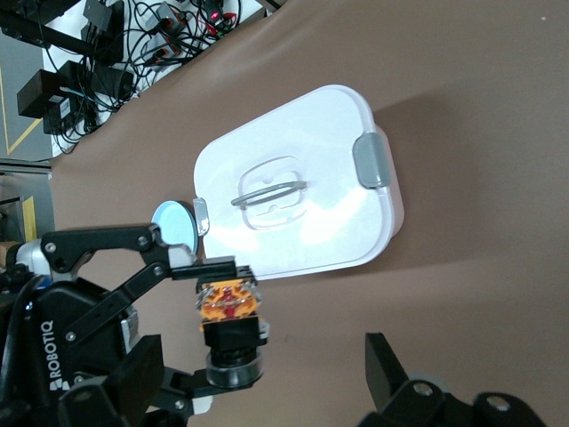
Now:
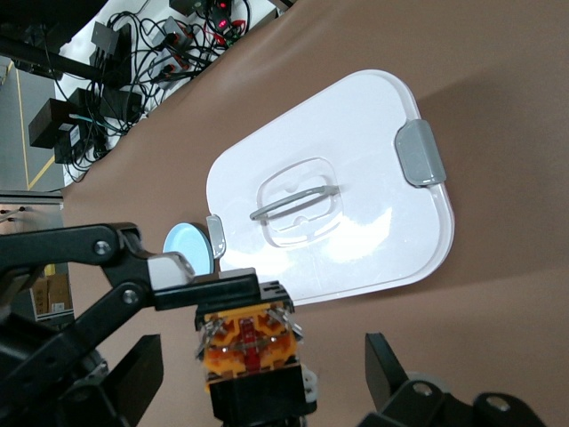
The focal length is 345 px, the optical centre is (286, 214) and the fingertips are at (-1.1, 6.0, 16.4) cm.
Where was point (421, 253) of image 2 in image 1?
[367, 241]
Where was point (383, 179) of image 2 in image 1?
[342, 179]
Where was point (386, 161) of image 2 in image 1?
[345, 165]
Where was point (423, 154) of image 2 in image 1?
[374, 162]
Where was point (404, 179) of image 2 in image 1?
[358, 181]
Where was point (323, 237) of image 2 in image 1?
[291, 224]
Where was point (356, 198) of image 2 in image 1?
[319, 193]
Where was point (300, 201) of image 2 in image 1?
[274, 192]
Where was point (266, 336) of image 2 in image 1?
[239, 298]
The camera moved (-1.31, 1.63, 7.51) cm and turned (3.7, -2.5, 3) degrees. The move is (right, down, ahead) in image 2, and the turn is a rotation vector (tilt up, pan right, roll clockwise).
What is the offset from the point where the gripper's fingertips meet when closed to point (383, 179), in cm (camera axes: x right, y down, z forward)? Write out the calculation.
Same point in image 1: (342, 179)
Lens distortion: small
Corrected for the turn = (342, 179) rotated by (-3.7, 2.5, -3) degrees = (356, 198)
Parallax in x = 356 - 383 = -27 px
Pixels from centre = 356 - 286 = 70 px
Depth = (focal length · move right - pixels from centre · move ahead) / parallax = (345 · (-1.31) - 70 · 7.51) / (-27) = (-451.95 - 525.7) / (-27) = -977.65 / (-27) = 36.2 cm
Right of the camera = (x - centre x) · depth / focal length = (383 - 286) · 36.2 / 345 = 10.2 cm
Down from the camera = (y - centre y) · depth / focal length = (179 - 214) · 36.2 / 345 = -3.7 cm
From the fingertips = (right, down, depth) - fingertips = (10.2, -3.7, 36.2) - (-1.1, 6.0, 16.4) = (11.3, -9.7, 19.8) cm
If I closed now, would that point be between the fingertips? no
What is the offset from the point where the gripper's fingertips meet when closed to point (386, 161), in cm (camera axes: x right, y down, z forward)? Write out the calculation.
Same point in image 1: (345, 165)
Lens distortion: small
Corrected for the turn = (345, 165) rotated by (-3.7, 2.5, -3) degrees = (358, 184)
Parallax in x = 358 - 386 = -28 px
Pixels from centre = 358 - 286 = 72 px
Depth = (focal length · move right - pixels from centre · move ahead) / parallax = (345 · (-1.31) - 72 · 7.51) / (-28) = (-451.95 - 540.72) / (-28) = -992.67 / (-28) = 35.5 cm
Right of the camera = (x - centre x) · depth / focal length = (386 - 286) · 35.5 / 345 = 10.3 cm
Down from the camera = (y - centre y) · depth / focal length = (161 - 214) · 35.5 / 345 = -5.5 cm
From the fingertips = (right, down, depth) - fingertips = (10.3, -5.5, 35.5) - (-1.1, 6.0, 16.4) = (11.4, -11.5, 19.1) cm
If I closed now, would that point be between the fingertips? no
